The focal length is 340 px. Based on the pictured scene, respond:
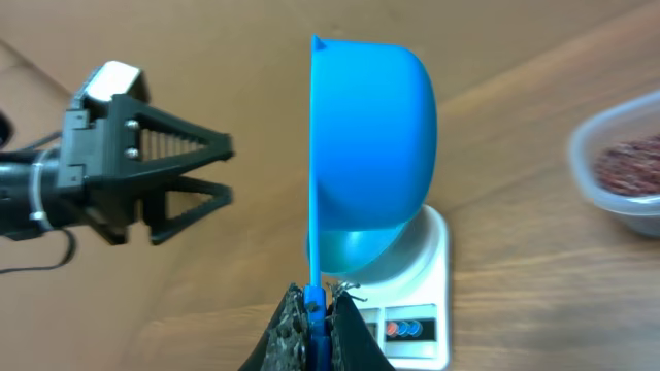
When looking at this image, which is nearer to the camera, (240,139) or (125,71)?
(125,71)

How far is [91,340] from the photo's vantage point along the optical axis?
818 mm

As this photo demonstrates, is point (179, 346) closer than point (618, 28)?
No

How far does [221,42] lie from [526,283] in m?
0.662

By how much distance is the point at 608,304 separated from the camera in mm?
279

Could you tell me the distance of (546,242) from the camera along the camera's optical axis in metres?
0.345

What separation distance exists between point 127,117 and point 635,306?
40.4 centimetres

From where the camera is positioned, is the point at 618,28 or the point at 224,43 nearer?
the point at 618,28

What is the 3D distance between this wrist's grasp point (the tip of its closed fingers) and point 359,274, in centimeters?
27.4

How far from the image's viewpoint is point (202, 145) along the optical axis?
9.11 inches

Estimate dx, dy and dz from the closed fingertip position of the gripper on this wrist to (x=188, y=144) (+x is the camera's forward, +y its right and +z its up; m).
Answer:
(0.137, -0.096, 0.062)

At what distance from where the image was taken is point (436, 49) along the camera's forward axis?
23.05 inches

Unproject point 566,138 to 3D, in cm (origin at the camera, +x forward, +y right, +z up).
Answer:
(41.0, 29.6, 5.6)

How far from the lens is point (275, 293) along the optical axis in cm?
60.3

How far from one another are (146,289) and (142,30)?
68.8 cm

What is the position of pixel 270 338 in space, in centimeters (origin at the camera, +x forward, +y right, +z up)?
(6.5, -1.1, -3.0)

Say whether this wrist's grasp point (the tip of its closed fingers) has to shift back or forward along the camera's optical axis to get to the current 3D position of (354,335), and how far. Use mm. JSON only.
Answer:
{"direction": "back", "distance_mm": 30}

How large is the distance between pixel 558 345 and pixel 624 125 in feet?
0.685

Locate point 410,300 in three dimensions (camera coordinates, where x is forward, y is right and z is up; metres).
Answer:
(0.382, 0.096, -0.134)

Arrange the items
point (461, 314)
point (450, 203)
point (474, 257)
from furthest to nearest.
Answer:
point (450, 203), point (474, 257), point (461, 314)

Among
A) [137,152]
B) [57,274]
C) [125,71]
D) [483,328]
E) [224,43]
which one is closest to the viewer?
[137,152]

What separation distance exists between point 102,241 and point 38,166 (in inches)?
32.36

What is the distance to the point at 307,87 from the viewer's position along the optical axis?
0.702 meters

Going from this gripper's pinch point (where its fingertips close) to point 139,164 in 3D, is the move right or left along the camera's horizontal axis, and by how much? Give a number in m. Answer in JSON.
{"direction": "left", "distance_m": 0.113}

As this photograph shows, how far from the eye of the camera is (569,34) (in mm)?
518

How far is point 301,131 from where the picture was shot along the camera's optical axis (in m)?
0.788

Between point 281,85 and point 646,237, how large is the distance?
62.2 centimetres
